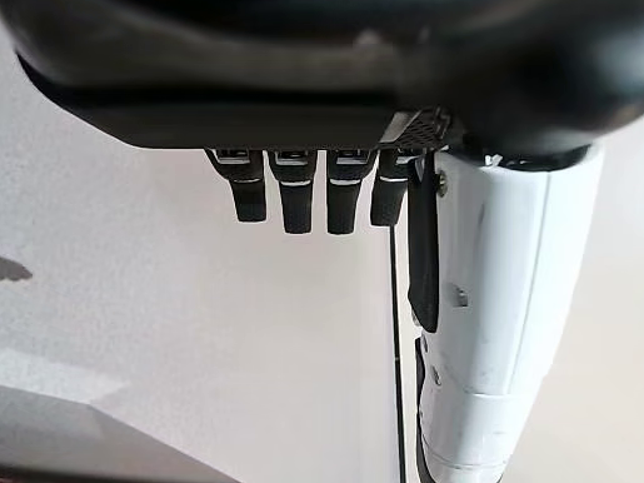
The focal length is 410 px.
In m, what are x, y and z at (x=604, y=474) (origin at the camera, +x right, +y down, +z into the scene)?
(0.841, 0.694, 1.164)

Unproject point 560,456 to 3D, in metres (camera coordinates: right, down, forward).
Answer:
(0.735, 0.661, 1.211)

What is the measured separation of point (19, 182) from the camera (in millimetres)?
590

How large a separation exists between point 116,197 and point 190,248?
0.17 m

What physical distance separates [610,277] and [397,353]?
2.451ft

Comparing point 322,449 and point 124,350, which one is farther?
point 322,449

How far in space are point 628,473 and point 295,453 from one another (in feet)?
3.24

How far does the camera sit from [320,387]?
1118 millimetres

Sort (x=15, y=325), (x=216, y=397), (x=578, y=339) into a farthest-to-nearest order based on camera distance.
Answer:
(x=578, y=339), (x=216, y=397), (x=15, y=325)

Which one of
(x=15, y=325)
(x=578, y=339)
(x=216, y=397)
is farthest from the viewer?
(x=578, y=339)

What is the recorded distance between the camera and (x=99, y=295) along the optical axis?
0.65 metres

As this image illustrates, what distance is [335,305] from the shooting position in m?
1.24

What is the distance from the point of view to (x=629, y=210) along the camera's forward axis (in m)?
1.17

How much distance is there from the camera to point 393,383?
1508 mm

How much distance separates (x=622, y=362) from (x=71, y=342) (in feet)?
4.57

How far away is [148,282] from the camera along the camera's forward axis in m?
0.73

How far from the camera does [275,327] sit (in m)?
1.00

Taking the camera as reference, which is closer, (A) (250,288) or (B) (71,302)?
(B) (71,302)

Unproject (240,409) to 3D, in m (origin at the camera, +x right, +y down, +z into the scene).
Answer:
(-0.176, 0.365, 0.862)

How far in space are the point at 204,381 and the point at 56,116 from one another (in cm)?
52.9

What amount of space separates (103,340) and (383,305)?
1070 millimetres

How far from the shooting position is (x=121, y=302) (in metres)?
0.68

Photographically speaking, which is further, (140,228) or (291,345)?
(291,345)
